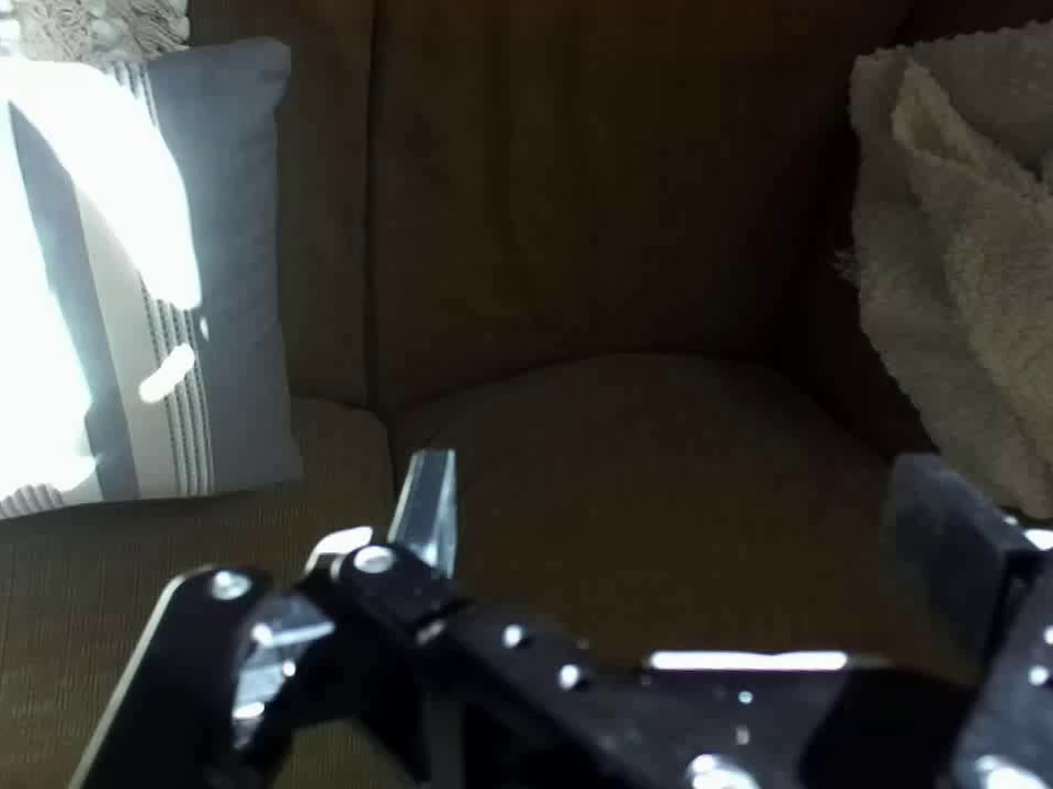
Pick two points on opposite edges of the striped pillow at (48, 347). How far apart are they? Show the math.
Real size ≈ 28.8 cm
Edge pixels: (41, 63), (53, 508)
Size in the image = √((53 − 41)² + (508 − 63)²) = 445 px
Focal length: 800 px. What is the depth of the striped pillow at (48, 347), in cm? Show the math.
Distance from the camera = focal length × real size / size in the image = 800 × 28.8 / 445 = 51.8 cm
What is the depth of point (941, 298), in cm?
75.4
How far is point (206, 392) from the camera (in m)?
0.550
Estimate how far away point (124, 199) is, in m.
0.461
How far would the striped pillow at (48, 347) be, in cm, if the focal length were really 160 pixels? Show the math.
Distance from the camera = focal length × real size / size in the image = 160 × 28.8 / 445 = 10.4 cm
